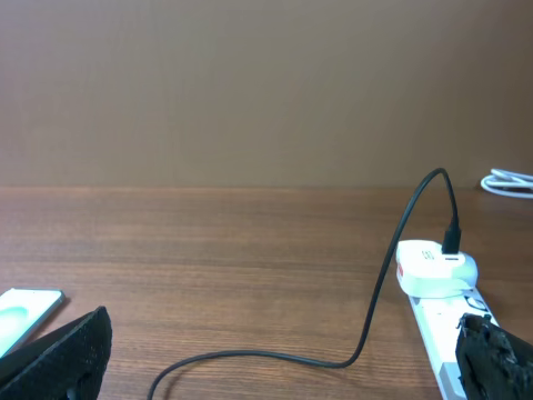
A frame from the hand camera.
the phone at pixel [6, 322] horizontal side vs hand ... left
remaining fingertip advance to the phone at pixel [6, 322] (cm) ... 18.9
